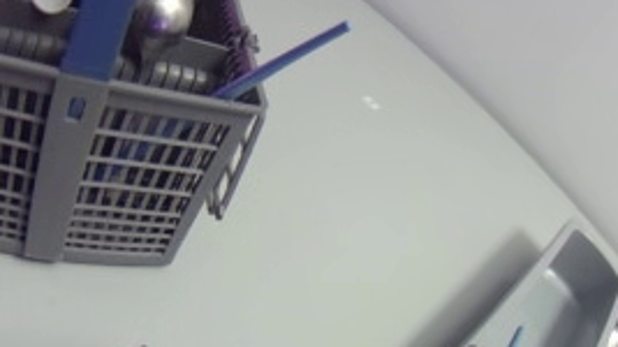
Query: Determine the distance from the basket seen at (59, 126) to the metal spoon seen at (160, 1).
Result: ~7.8 cm.
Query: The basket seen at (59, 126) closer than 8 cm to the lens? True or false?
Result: False.
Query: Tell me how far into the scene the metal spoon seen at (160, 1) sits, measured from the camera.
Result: ~22.6 cm.
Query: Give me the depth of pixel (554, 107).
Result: ~69.1 cm.
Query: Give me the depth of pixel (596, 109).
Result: ~65.6 cm.
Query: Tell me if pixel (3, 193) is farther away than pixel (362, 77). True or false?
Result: False.
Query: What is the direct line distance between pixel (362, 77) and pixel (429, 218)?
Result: ~20.9 cm.
